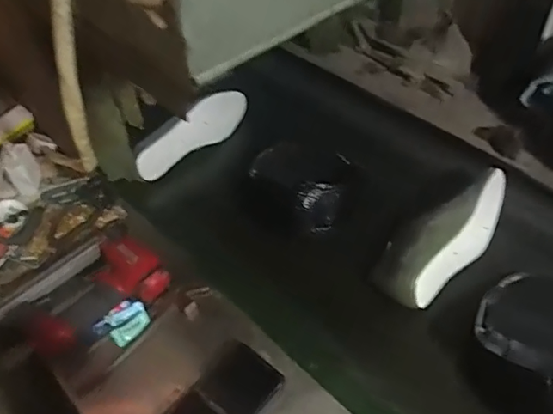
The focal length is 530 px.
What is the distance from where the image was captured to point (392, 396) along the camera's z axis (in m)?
0.67

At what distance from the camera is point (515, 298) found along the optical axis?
0.70m

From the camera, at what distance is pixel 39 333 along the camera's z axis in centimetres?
62.0

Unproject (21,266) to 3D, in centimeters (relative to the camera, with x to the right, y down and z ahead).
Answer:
(-36.1, 8.5, 72.8)

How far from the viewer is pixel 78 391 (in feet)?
1.95

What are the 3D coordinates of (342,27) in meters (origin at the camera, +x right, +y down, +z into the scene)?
(0.133, -0.364, 1.083)

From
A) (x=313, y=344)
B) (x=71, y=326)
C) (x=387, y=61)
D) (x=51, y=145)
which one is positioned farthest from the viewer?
(x=387, y=61)

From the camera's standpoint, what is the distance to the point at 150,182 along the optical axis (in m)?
0.86

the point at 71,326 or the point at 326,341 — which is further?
the point at 326,341

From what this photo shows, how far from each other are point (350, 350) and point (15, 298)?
43.9 centimetres

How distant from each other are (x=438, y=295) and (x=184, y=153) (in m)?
0.46

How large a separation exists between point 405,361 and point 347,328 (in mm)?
82

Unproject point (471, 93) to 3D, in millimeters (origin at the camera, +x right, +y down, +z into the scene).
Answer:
(349, -204, 976)

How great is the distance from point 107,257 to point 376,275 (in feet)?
1.17

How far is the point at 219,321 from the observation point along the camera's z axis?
0.68 metres

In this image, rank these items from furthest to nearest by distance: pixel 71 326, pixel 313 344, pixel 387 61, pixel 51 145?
pixel 387 61
pixel 51 145
pixel 313 344
pixel 71 326

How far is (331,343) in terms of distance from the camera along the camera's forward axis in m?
0.70

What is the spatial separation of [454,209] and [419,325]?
0.16 m

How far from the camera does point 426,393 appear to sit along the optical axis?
669 mm

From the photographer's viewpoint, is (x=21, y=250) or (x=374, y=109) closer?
(x=21, y=250)

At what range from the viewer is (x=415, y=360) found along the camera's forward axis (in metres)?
0.68

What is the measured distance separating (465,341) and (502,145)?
0.34 m

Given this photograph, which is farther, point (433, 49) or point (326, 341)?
point (433, 49)
